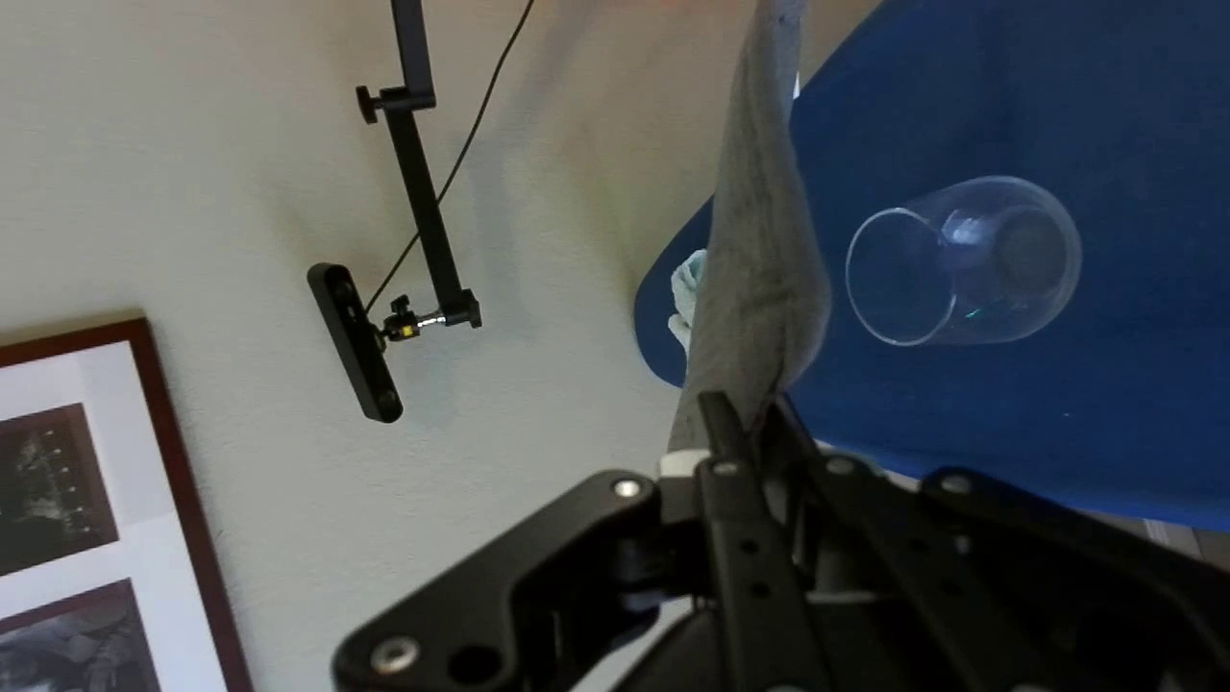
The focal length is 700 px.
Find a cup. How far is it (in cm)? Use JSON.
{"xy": [933, 282], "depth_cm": 35.2}
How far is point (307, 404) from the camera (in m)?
0.79
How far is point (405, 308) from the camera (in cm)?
73.8
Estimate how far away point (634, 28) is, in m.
1.00
